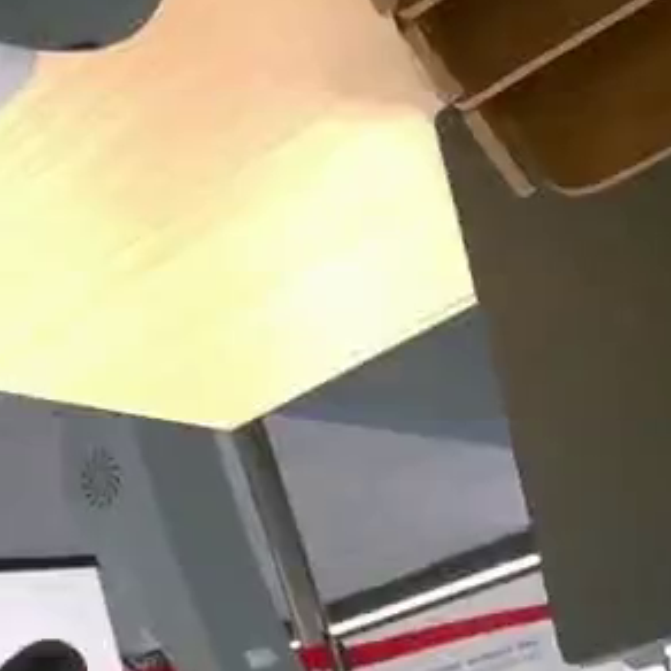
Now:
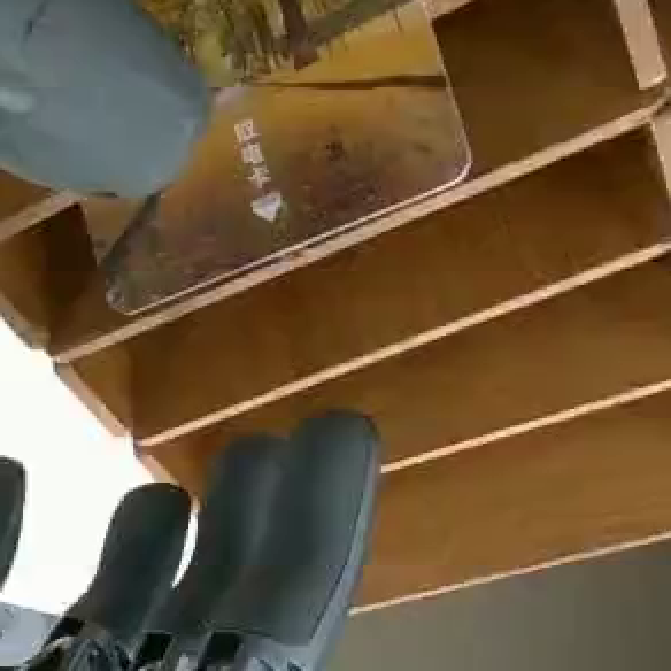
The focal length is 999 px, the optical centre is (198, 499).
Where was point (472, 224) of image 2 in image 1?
out of view
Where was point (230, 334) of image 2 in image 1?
out of view
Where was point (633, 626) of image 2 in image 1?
out of view
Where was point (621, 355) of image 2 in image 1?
out of view
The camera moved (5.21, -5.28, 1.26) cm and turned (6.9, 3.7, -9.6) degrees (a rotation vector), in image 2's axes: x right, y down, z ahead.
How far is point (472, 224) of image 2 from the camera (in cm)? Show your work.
Match in image 1: out of view, so can't triangulate
Depth by eye ≈ 16.7 cm
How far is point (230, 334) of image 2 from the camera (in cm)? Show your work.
Match in image 1: out of view, so can't triangulate
Depth by eye ≈ 18.6 cm
